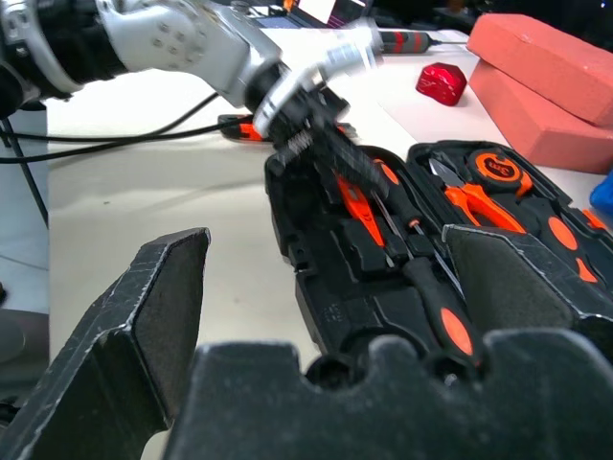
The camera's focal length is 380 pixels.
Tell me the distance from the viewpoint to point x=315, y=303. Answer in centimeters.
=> ~24.4 cm
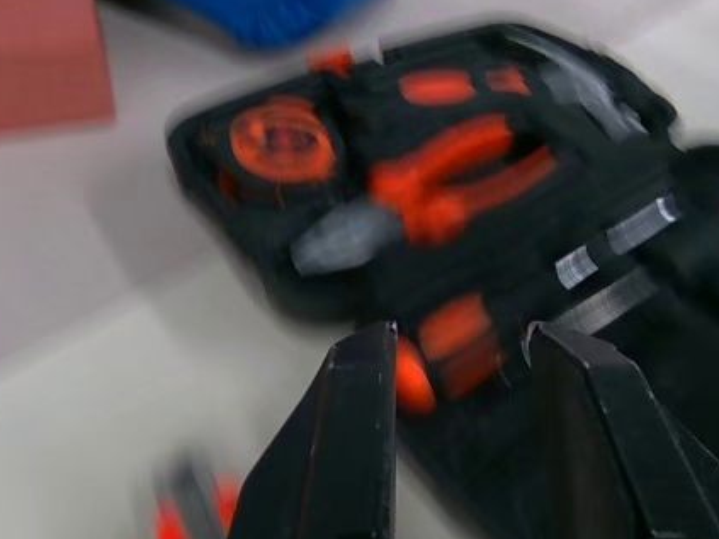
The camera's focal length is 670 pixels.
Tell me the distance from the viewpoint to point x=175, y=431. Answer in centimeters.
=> ~22.7 cm
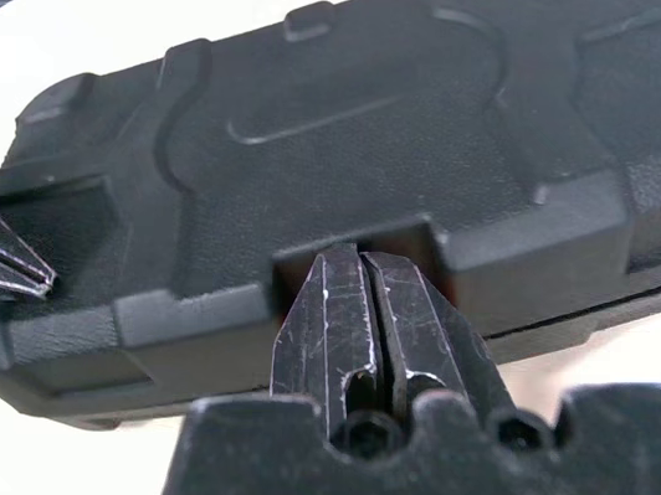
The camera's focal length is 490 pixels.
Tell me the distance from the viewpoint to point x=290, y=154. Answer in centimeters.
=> ~12.5 cm
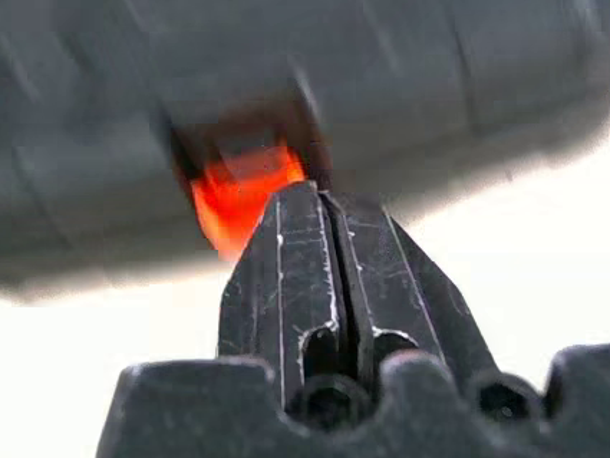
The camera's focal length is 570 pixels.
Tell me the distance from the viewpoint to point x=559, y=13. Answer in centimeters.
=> ~12.5 cm
